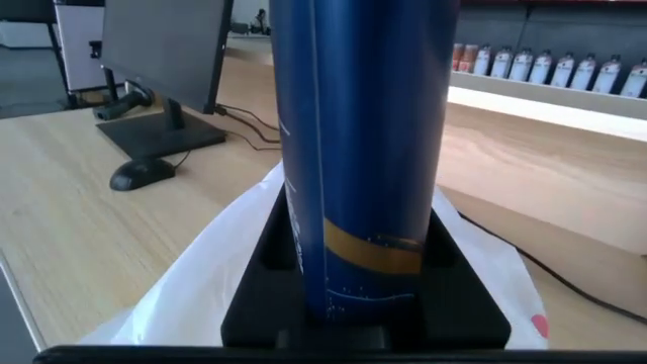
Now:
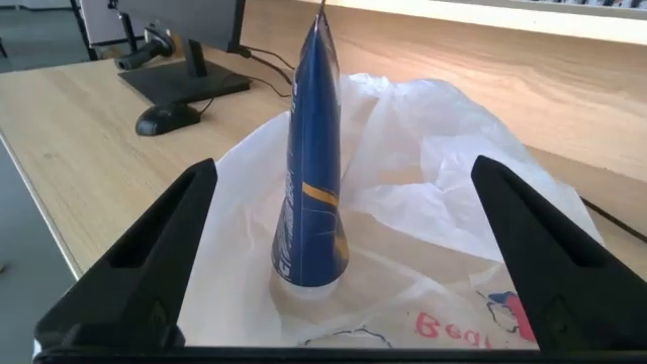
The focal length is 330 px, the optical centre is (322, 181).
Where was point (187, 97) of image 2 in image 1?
[164, 150]
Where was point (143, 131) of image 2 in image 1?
[117, 187]
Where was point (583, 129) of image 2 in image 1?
[528, 187]
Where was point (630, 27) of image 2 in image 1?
[548, 110]
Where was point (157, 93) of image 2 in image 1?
[134, 146]
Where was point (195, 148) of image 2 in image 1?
[169, 203]
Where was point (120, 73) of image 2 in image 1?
[99, 124]
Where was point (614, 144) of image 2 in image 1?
[554, 201]
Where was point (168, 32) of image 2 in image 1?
[148, 87]
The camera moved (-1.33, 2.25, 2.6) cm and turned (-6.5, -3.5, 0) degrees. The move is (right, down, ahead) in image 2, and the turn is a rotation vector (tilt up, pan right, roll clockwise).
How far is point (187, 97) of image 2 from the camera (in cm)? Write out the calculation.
Same point in image 1: (164, 150)
Lens distortion: small
With the camera's turn undone = (164, 150) rotated by (6.5, 3.5, 0) degrees = (186, 113)
Parallax in y = 113 - 97 = 16 px
Pixels from centre = 113 - 181 = -68 px
Depth = (focal length · move down - pixels from centre · move ahead) / parallax = (330 · 2.25 - (-68) · 2.6) / 16 = (742.5 - (-176.8)) / 16 = 919.3 / 16 = 57.5 cm
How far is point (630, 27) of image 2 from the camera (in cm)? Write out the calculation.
Same point in image 1: (548, 110)
Lens distortion: small
With the camera's turn undone = (548, 110) rotated by (6.5, 3.5, 0) degrees = (587, 65)
Parallax in x = 587 - 630 = -43 px
Pixels from centre = 587 - 322 = 265 px
Depth = (focal length · move right - pixels from centre · move ahead) / parallax = (330 · (-1.33) - 265 · 2.6) / (-43) = (-438.9 - 689) / (-43) = -1127.9 / (-43) = 26.2 cm
